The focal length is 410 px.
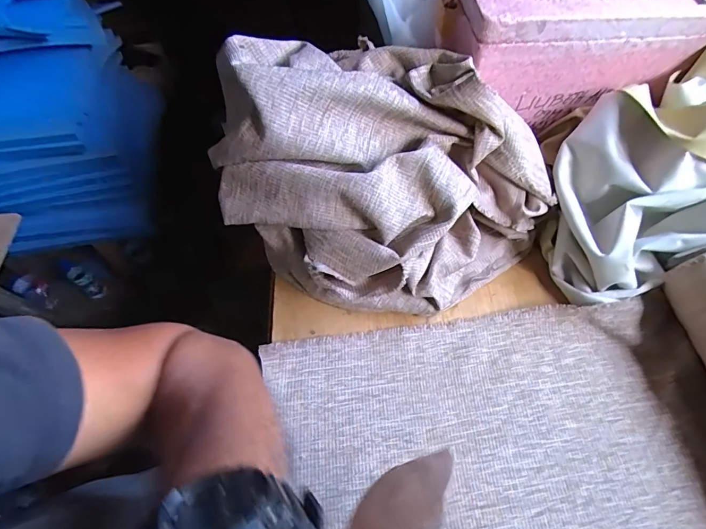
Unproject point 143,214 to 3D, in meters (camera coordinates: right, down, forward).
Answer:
(-0.644, -0.155, 1.328)

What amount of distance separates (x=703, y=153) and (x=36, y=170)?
4.969ft

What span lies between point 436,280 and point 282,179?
28.2cm

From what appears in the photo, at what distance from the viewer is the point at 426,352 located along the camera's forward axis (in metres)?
0.671

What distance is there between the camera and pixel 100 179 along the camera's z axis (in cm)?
124.4

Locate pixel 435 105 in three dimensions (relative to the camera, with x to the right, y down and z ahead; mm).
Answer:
(127, -242, 615)

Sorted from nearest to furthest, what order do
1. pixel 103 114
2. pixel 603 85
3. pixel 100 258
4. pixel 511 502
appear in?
pixel 511 502
pixel 603 85
pixel 103 114
pixel 100 258

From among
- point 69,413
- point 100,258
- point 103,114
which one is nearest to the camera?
point 69,413

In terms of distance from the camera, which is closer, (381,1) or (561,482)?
(561,482)

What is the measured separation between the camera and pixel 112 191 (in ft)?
4.180

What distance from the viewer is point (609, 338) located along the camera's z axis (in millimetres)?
665

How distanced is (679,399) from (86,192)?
1.489 metres

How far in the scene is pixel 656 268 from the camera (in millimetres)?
634

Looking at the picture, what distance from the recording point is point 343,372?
2.164ft

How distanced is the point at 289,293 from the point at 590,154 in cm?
57.1

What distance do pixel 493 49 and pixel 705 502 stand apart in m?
0.729

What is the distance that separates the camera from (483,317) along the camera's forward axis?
69.5 cm

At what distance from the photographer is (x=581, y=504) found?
1.799 ft

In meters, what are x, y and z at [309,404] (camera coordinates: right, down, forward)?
(-0.063, 0.214, 0.638)

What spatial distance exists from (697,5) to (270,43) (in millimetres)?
692

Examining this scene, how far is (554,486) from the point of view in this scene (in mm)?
561

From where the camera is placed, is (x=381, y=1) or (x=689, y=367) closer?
(x=689, y=367)
